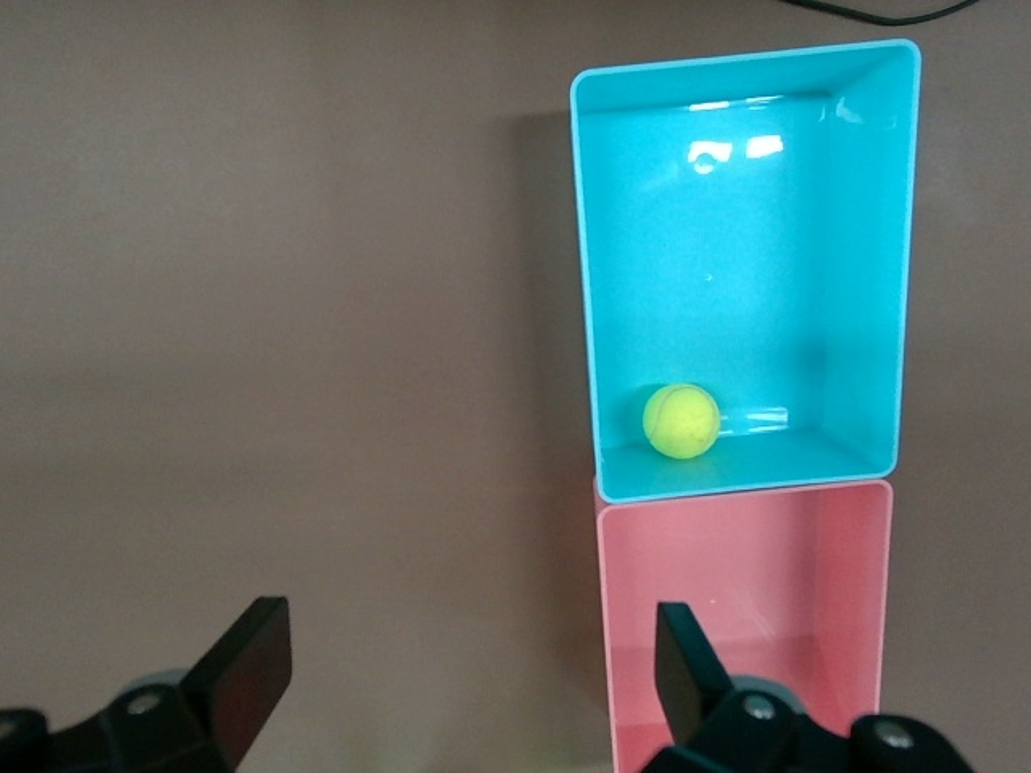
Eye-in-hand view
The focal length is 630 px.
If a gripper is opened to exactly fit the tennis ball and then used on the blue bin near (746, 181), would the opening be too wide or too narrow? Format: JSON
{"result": "too narrow"}
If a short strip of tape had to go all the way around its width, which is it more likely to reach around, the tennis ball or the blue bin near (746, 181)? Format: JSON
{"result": "the tennis ball"}
